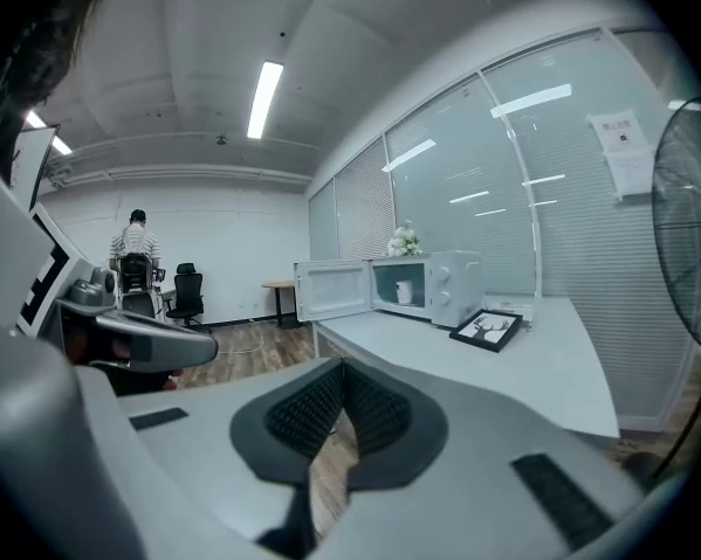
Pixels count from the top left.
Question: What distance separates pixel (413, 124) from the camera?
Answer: 1.22 m.

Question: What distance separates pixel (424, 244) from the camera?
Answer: 1.35 m.

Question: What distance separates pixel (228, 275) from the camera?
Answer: 2.76 m.

